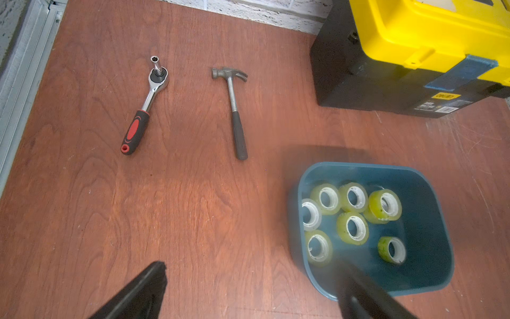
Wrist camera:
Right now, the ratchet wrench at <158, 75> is 0.320 meters from the gripper tips.
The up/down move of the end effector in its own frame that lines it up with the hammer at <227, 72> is 0.080 meters up.
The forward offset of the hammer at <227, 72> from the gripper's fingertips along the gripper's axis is 0.304 meters.
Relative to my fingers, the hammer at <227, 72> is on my left.
